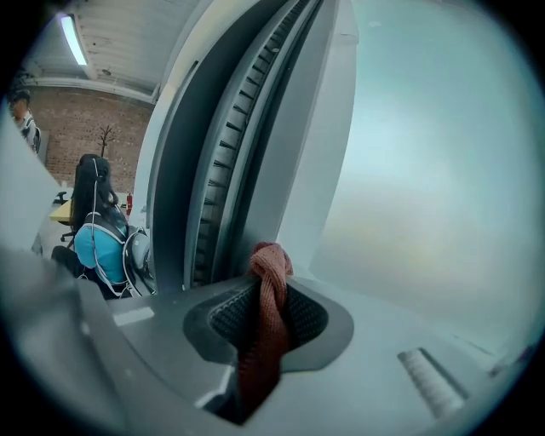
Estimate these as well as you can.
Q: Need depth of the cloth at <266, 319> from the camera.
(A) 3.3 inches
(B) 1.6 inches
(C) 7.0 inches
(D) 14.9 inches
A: A
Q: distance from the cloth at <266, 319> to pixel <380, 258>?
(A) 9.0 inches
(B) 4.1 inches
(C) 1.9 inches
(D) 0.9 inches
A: B
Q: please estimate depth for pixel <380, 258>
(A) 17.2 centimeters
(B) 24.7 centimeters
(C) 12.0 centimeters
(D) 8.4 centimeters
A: D
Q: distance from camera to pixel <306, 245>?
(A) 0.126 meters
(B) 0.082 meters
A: A
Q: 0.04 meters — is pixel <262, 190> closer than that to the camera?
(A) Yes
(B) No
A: B
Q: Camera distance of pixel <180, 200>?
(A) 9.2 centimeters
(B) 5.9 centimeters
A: A
